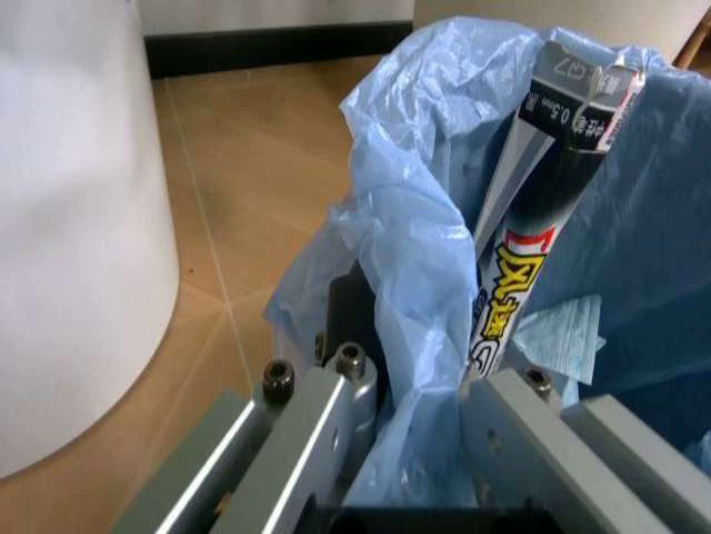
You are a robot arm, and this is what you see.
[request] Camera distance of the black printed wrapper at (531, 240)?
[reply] 15.2 cm
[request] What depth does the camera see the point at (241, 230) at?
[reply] 55.2 cm
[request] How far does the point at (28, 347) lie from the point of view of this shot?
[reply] 27.8 cm
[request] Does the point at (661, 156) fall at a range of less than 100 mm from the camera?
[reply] No
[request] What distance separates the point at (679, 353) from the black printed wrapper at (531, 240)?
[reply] 10.6 cm
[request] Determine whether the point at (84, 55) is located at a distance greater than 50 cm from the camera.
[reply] No
